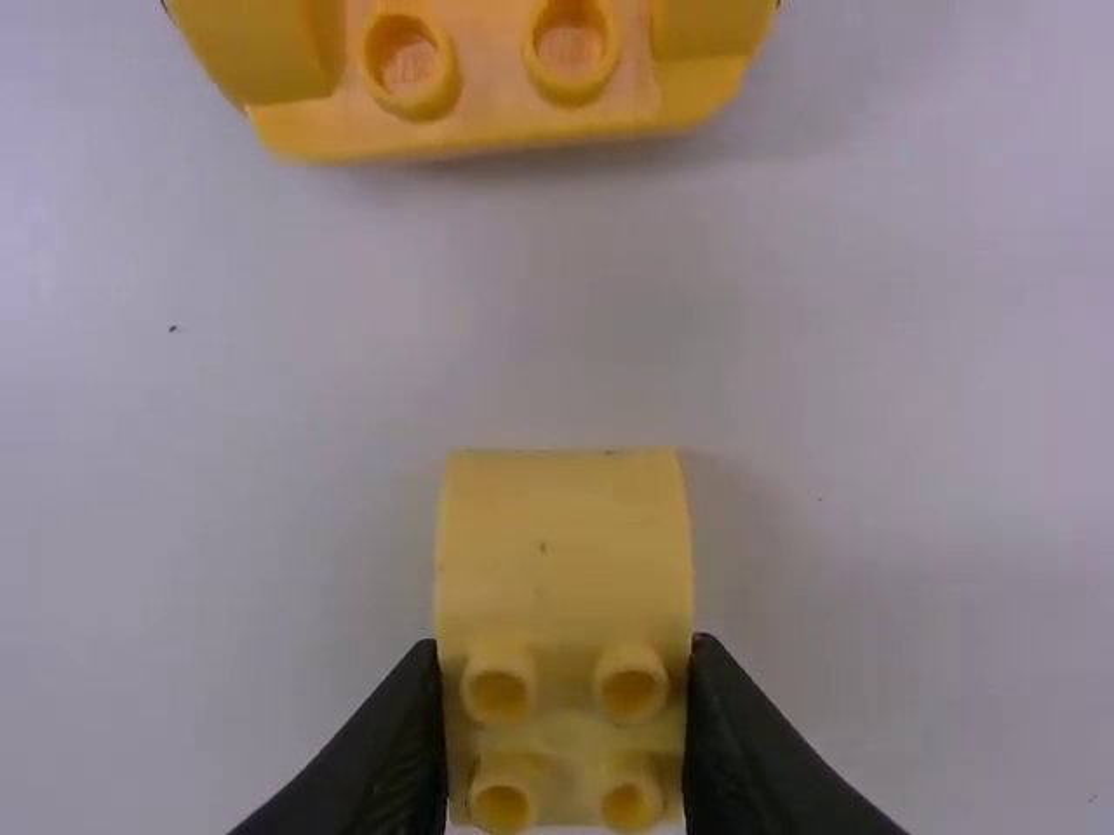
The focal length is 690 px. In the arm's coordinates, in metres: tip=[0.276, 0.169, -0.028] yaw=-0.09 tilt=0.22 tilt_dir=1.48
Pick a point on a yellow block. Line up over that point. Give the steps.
Yellow block: at (561, 564)
Where the gripper would land: (564, 675)
Offset right in the picture ≈ 0.000 m
Offset up in the picture ≈ 0.021 m
Picture right, in the arm's axes = (cos(yaw), sin(yaw)) = (cos(-0.09), sin(-0.09)) = (0.996, -0.090)
Picture up, in the arm's axes = (-sin(yaw), cos(yaw)) = (0.090, 0.996)
Move = offset right × picture right + offset up × picture up = 0.000 × (0.996, -0.090) + 0.021 × (0.090, 0.996) = (0.002, 0.021) m
Goal = tip + move = (0.276, 0.169) + (0.002, 0.021) = (0.278, 0.190) m
Length of the move = √(0.002² + 0.021²) = 0.021 m
Lined up already (within 0.02 m)? 0.021 ≥ 0.02, so no
